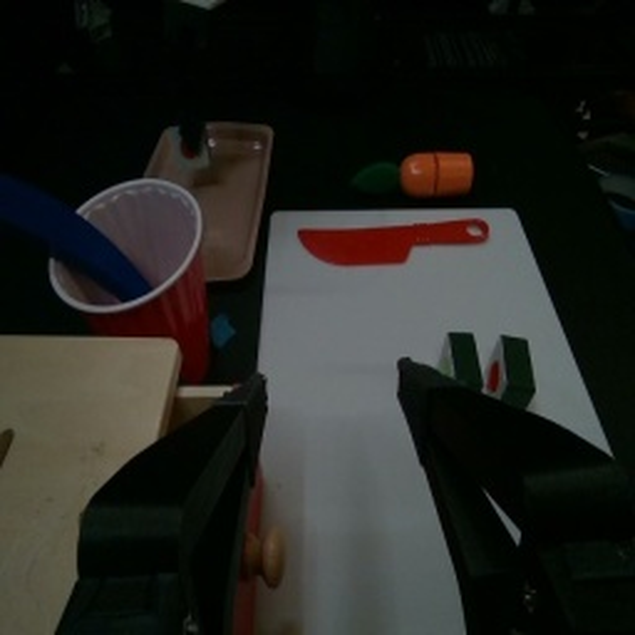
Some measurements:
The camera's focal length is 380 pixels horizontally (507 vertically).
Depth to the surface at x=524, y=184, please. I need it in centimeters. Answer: ~44.5 centimetres
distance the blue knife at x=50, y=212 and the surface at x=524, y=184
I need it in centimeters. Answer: ~46.2 centimetres
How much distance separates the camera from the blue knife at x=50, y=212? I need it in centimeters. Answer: ~22.7 centimetres
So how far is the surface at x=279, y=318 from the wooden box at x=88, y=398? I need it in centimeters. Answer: ~18.0 centimetres
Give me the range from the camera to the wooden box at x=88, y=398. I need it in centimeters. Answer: ~18.5 centimetres
